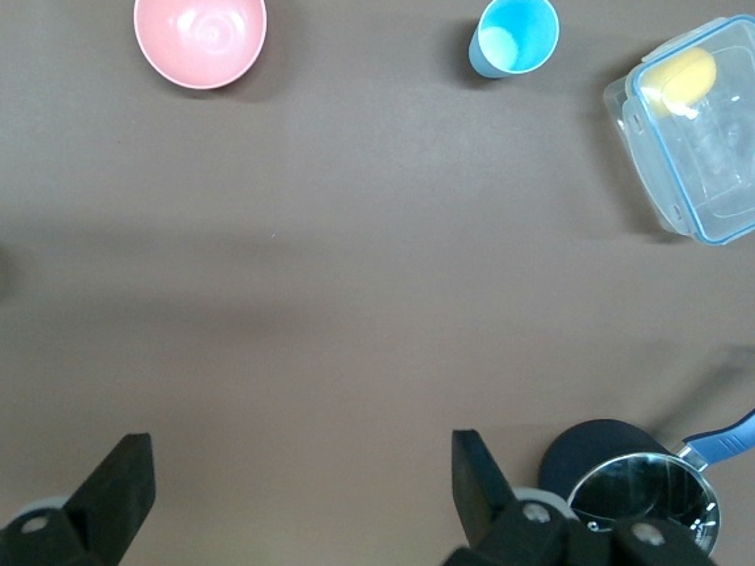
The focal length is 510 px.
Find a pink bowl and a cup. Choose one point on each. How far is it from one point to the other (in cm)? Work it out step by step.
Pink bowl: at (198, 11), depth ≈ 54.6 cm
Cup: at (516, 34), depth ≈ 53.9 cm
Difference in the image plane ≈ 34.2 cm
Depth difference = 54.6 - 53.9 = 0.7 cm
Total distance = √(difference in the image plane² + depth difference²) = √(34.2² + 0.7²) = 34.2 cm
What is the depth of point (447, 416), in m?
0.627
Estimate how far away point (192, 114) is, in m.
0.575
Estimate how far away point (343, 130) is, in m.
0.575
